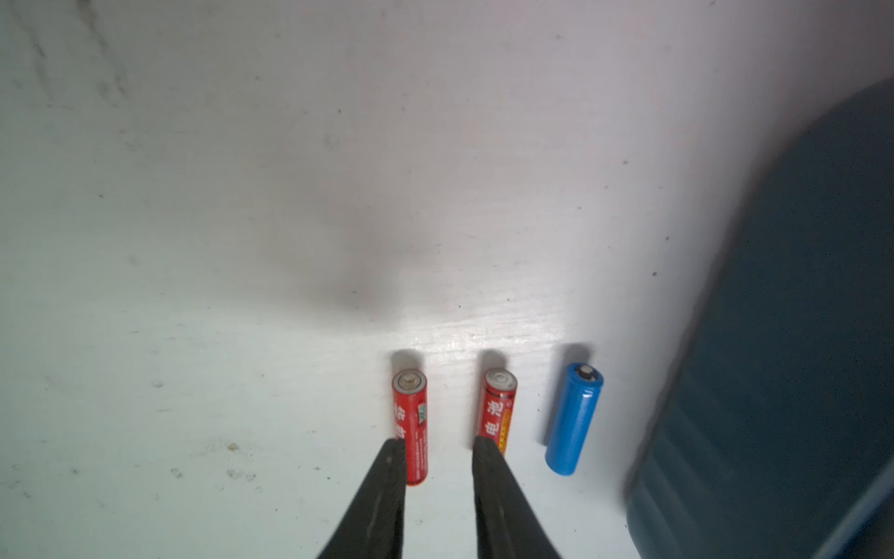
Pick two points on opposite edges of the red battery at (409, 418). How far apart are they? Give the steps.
Physical span ~ 4.9 cm
Opposite edges: (409, 368), (410, 485)
Span in the image = sqrt((410 - 409)**2 + (485 - 368)**2) = 117 px
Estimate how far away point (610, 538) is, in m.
0.18
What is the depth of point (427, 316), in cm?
11.6
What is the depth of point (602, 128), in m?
0.10
